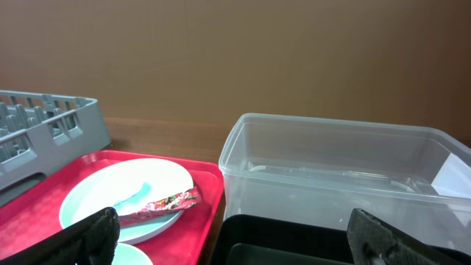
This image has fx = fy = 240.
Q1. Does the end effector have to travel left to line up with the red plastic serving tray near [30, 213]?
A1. Yes

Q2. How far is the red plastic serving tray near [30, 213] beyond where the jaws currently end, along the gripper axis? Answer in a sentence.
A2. Depth-wise, along the approach, the red plastic serving tray near [30, 213] lies in front of the fingers by 191mm.

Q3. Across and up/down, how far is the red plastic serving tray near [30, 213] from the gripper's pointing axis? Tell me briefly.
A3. It's 297mm left and 181mm down.

